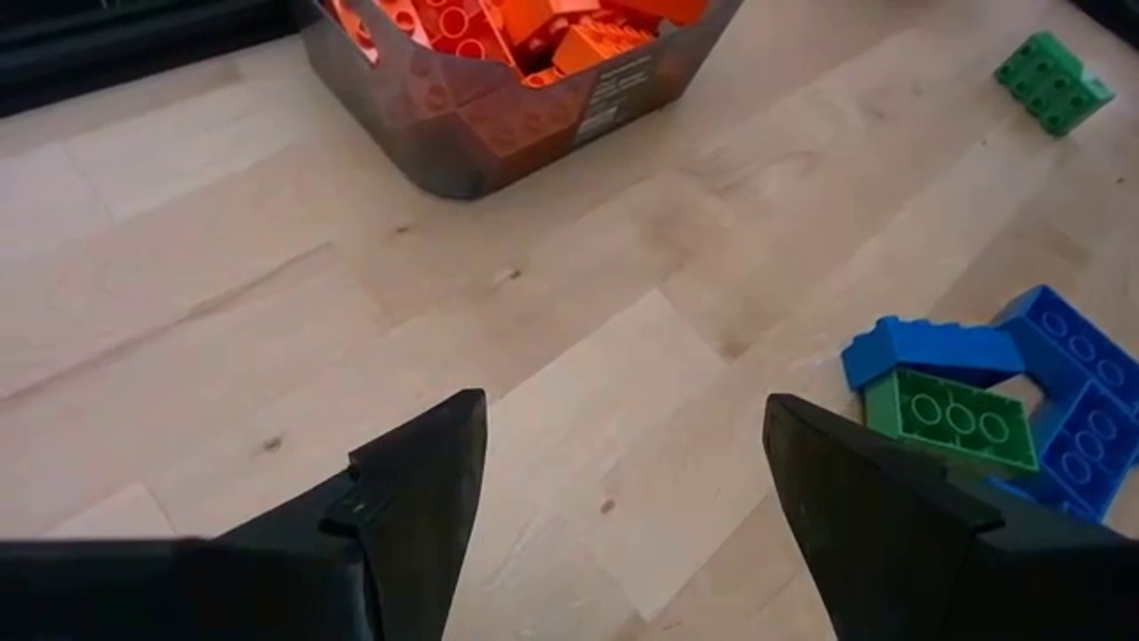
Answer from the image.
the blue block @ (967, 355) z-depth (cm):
24.6
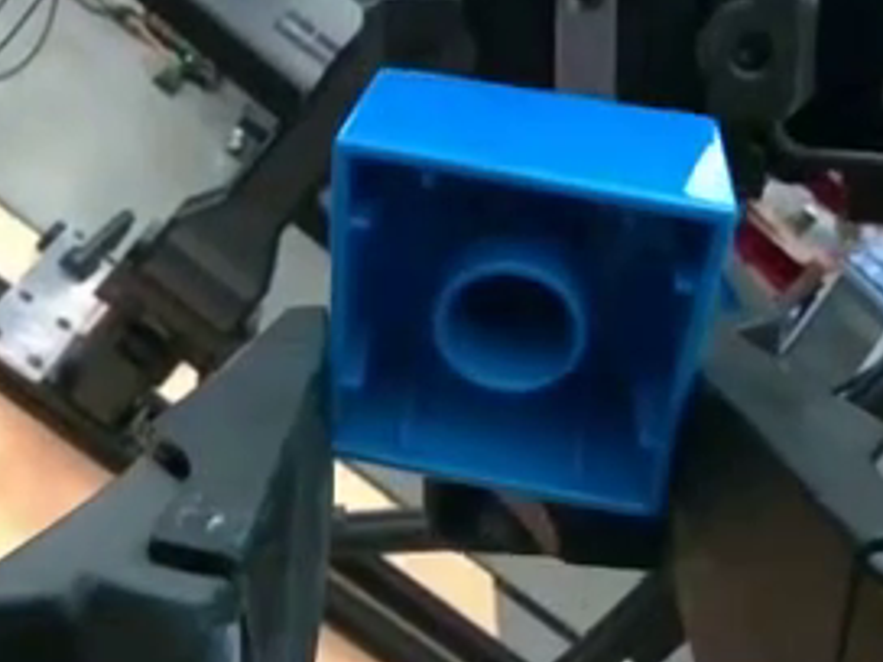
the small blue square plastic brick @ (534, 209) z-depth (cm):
8.9
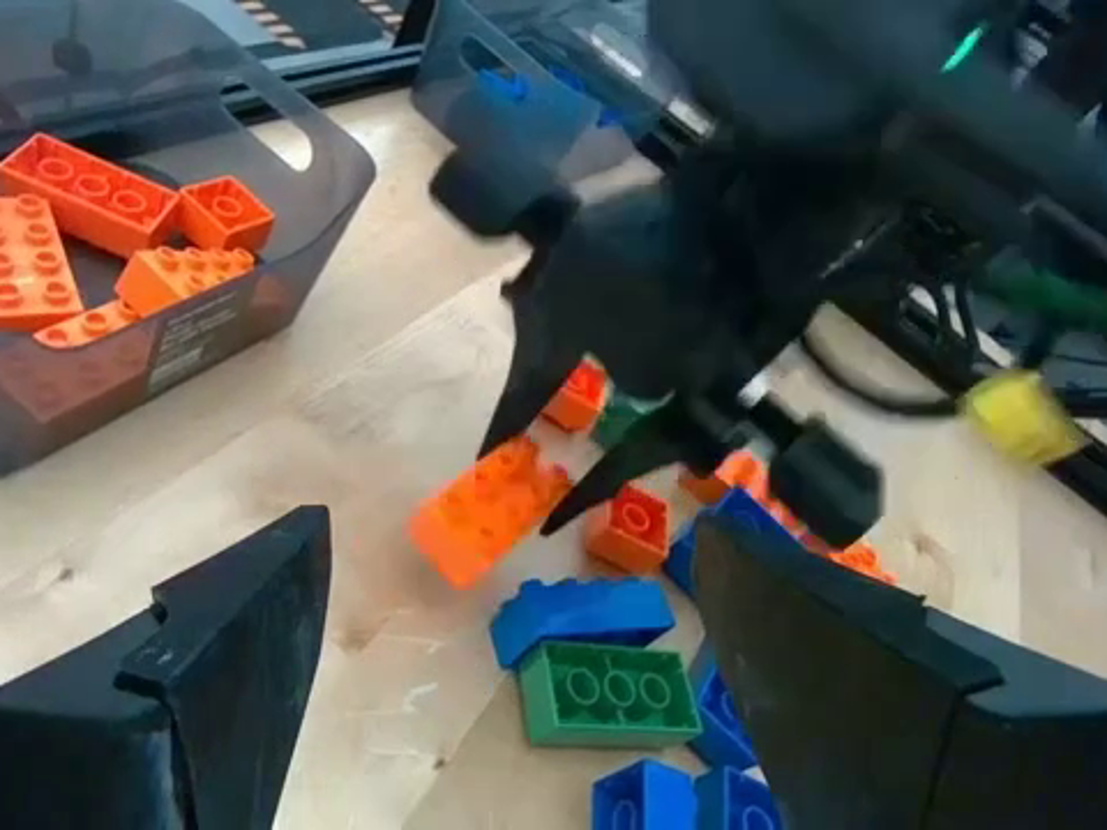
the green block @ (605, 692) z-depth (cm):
27.6
